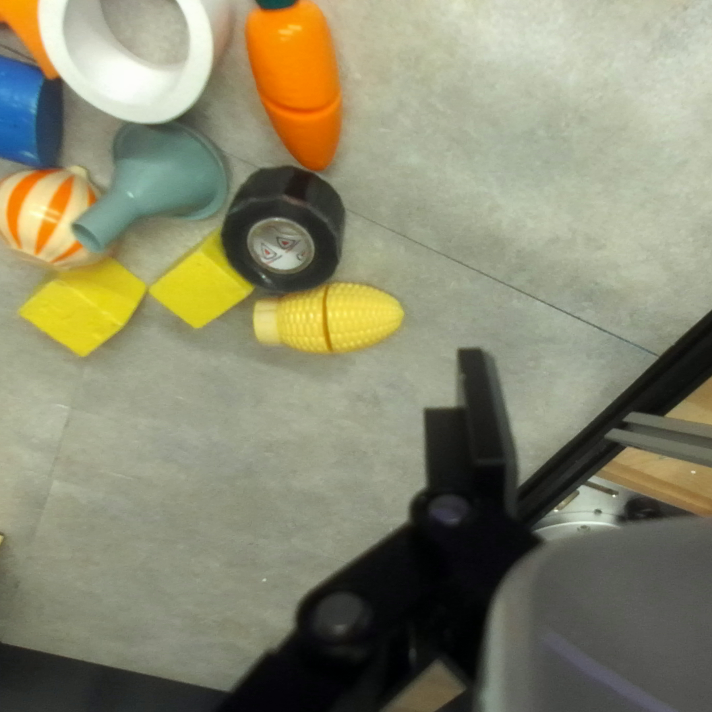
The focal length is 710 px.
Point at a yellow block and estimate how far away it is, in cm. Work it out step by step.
Pixel: (79, 307)
Opposite edges: (54, 339), (116, 261)
Size in pixels = sqrt((116 - 54)^2 + (339 - 261)^2) = 100 px
Actual size ≈ 5.4 cm
Depth = focal length * actual size / size in pixels = 710 * 5.4 / 100 = 38.3 cm
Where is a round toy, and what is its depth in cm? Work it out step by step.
Pixel: (39, 198)
Opposite edges: (39, 170), (49, 266)
Size in pixels = sqrt((49 - 39)^2 + (266 - 170)^2) = 97 px
Actual size ≈ 4.2 cm
Depth = focal length * actual size / size in pixels = 710 * 4.2 / 97 = 30.7 cm
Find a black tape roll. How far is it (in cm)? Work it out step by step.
Pixel: (286, 213)
Opposite edges: (225, 220), (342, 237)
Size in pixels = sqrt((342 - 225)^2 + (237 - 220)^2) = 118 px
Actual size ≈ 5.4 cm
Depth = focal length * actual size / size in pixels = 710 * 5.4 / 118 = 32.5 cm
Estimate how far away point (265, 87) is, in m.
0.284
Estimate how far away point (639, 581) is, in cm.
7.5
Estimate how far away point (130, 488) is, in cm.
52.0
